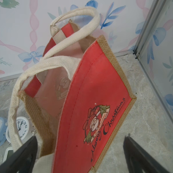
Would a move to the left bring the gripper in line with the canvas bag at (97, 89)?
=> no
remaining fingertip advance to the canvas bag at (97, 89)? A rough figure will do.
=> 5 inches
